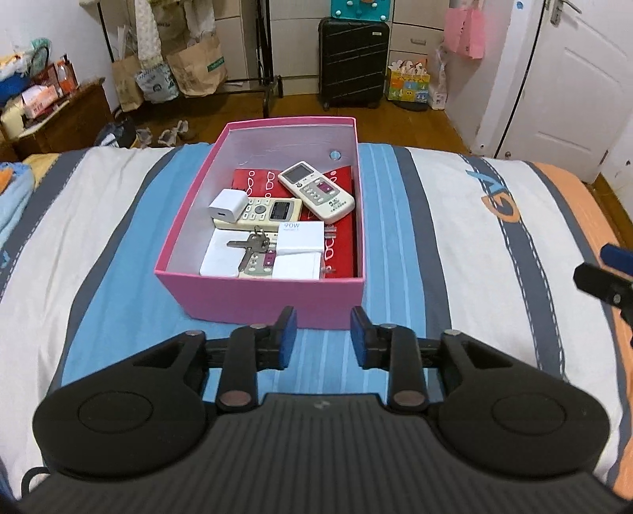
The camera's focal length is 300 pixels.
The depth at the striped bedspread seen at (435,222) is 0.439 m.
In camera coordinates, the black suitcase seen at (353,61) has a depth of 1.339 m.
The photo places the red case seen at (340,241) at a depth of 0.382 m.
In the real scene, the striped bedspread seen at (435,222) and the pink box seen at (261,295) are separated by 0.299 m, point to point.
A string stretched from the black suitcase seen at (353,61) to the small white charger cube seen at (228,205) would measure 1.361 m.
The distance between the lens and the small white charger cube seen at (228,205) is 0.387 m.
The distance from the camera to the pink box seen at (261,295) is 0.277 m.
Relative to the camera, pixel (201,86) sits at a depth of 1.312 m.
